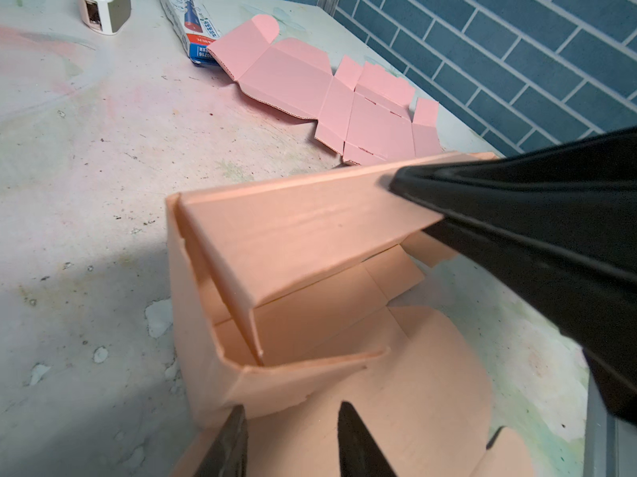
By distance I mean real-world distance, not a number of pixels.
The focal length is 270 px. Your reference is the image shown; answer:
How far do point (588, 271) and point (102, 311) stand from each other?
18.9 centimetres

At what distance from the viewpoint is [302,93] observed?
0.36 m

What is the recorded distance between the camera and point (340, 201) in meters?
0.08

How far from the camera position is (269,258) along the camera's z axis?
5.6 centimetres

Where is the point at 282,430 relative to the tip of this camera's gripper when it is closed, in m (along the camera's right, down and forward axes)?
(-0.009, 0.036, 0.043)

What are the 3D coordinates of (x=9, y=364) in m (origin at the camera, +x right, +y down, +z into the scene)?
(-0.138, 0.052, 0.102)

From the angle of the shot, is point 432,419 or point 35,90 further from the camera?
point 35,90

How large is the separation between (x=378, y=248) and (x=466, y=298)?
23.1cm

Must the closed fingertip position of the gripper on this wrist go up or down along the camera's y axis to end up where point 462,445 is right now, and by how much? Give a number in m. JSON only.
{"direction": "down", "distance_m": 0.065}

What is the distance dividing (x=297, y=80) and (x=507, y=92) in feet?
1.47

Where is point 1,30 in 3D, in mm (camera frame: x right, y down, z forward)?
(-274, -169, 219)

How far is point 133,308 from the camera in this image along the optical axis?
136mm

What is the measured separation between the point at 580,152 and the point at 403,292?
0.15 m

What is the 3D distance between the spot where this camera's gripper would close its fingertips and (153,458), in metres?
0.07

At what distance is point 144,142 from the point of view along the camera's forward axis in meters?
0.21

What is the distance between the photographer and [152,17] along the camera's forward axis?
333 mm

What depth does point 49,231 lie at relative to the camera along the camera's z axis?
14.1 centimetres

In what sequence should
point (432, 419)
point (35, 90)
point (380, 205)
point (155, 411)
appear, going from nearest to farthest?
point (380, 205) → point (155, 411) → point (432, 419) → point (35, 90)

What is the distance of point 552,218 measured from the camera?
0.07 meters

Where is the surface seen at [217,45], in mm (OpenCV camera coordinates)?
(-114, -199, 304)

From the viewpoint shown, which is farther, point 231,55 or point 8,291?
point 231,55

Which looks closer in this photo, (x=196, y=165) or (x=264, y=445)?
(x=264, y=445)

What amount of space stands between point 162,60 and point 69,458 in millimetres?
334

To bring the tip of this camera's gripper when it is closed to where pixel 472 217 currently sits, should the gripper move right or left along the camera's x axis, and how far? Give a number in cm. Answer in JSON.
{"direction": "right", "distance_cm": 5.3}

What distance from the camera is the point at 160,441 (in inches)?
4.28

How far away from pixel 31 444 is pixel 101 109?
0.735ft

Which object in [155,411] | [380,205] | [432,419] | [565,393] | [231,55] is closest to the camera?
[380,205]
